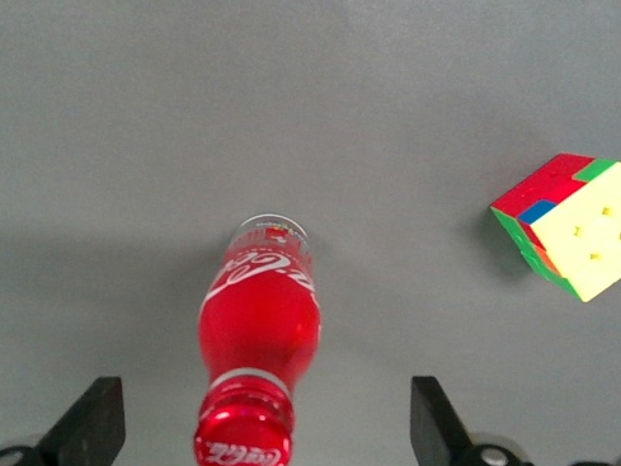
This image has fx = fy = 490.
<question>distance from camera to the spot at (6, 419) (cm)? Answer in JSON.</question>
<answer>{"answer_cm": 33.1}</answer>
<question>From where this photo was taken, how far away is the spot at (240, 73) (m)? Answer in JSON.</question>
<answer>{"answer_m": 0.286}</answer>
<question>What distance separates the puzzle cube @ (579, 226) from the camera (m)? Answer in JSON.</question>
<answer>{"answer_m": 0.269}</answer>
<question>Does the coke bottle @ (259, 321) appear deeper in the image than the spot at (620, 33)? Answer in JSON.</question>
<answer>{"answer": false}</answer>
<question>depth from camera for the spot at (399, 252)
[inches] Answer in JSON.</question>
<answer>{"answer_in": 12.6}</answer>
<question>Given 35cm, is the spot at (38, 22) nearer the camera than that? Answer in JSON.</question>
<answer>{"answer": true}</answer>
